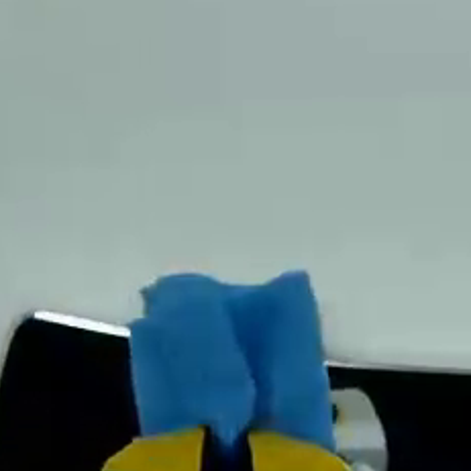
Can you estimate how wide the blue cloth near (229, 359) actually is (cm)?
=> 5.5 centimetres
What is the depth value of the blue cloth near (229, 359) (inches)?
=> 4.4 inches
